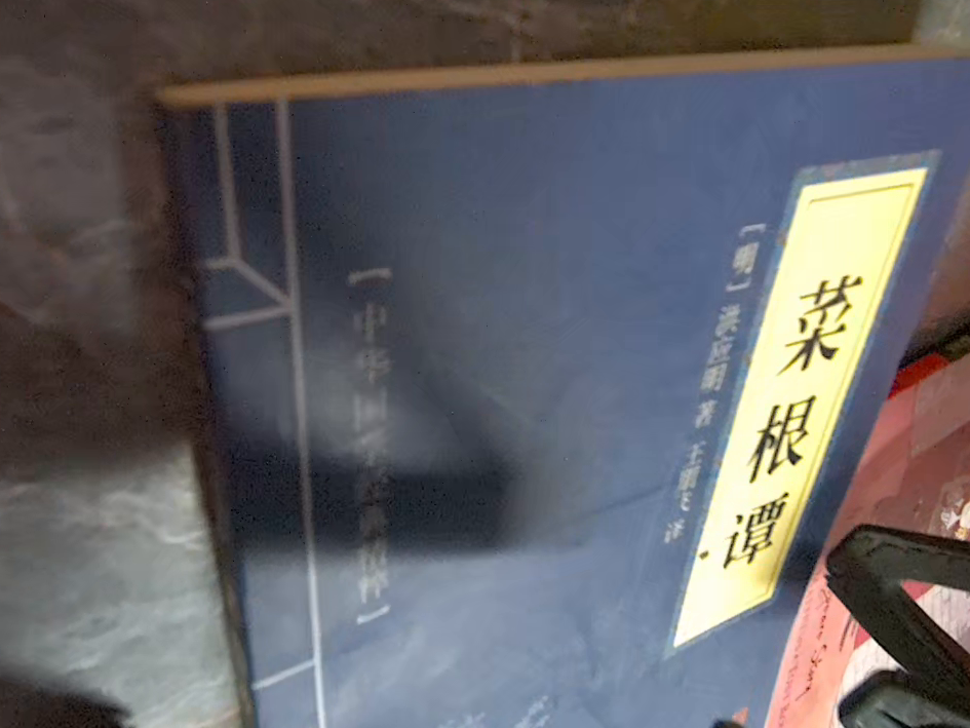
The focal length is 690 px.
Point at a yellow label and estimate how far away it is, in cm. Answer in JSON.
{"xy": [849, 227], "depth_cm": 11.2}
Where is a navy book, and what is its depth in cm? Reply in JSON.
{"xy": [561, 291], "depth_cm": 8.9}
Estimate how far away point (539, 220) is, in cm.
8.2
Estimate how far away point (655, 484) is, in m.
0.12
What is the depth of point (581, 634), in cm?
12.7
